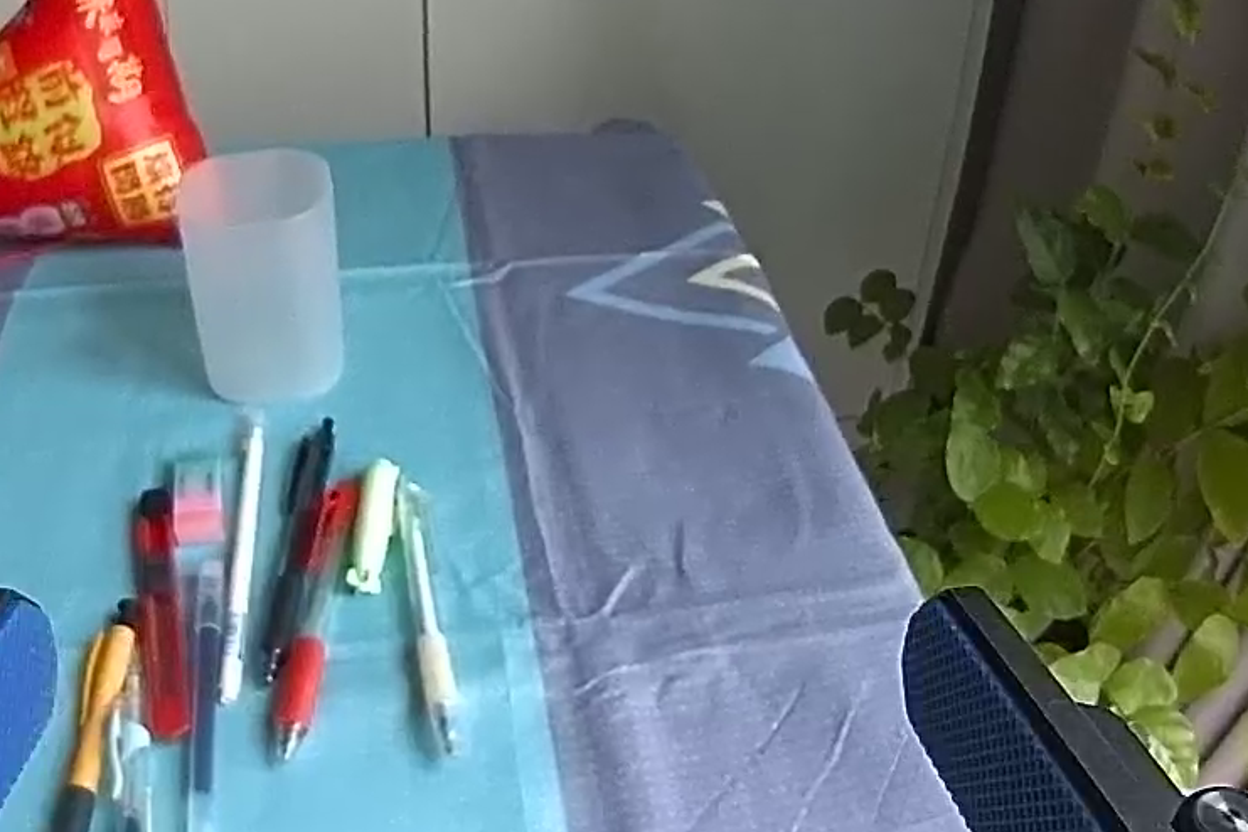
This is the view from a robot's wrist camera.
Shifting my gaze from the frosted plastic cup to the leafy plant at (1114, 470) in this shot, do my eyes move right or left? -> right
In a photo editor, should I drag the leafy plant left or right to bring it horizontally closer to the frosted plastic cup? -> left
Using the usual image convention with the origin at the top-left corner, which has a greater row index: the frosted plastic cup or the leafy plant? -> the leafy plant
